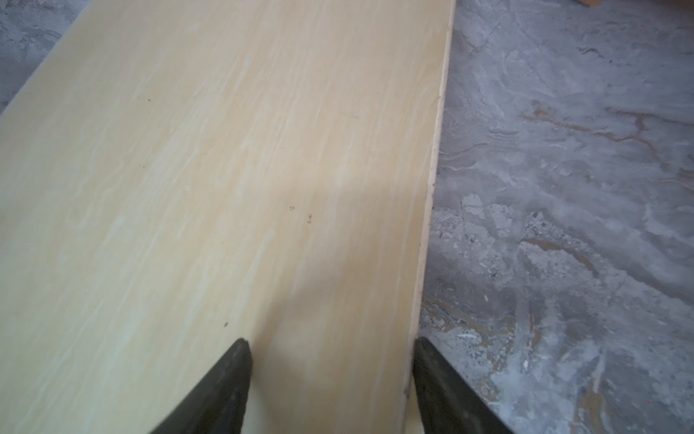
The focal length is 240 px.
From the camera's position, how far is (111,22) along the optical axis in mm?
168

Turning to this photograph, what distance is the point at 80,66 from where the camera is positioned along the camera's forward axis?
158mm

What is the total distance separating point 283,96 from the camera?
0.132 meters

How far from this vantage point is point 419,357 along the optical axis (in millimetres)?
87

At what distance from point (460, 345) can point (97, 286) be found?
19.6 centimetres

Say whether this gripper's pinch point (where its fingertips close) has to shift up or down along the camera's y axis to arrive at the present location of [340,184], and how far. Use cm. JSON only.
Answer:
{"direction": "up", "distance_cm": 6.4}

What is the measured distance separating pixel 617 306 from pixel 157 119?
10.76 inches

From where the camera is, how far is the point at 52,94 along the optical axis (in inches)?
6.00

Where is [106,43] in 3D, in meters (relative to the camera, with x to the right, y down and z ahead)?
(-0.151, -0.106, 0.162)

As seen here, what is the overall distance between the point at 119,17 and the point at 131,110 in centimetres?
8.3

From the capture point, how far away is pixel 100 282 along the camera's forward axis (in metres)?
0.113

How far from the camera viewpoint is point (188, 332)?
4.04 inches

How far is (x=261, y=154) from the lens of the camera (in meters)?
0.122

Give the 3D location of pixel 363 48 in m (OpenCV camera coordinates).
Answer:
(0.017, -0.087, 0.137)

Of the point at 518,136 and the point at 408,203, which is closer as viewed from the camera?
the point at 408,203

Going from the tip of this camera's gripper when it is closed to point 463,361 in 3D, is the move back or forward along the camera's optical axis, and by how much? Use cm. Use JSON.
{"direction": "forward", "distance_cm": 5.2}

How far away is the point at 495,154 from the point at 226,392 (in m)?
0.190

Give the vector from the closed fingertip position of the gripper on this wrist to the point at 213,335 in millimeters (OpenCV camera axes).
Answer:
(-51, -3, 6)

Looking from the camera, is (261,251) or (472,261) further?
(472,261)

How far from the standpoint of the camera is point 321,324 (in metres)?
0.100

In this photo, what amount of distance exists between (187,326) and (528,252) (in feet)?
0.621

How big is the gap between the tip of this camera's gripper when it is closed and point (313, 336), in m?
0.010

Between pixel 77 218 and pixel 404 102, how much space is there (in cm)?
17.6

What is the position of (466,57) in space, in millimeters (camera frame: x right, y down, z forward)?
(100, -109, 180)

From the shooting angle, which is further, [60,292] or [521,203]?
[521,203]
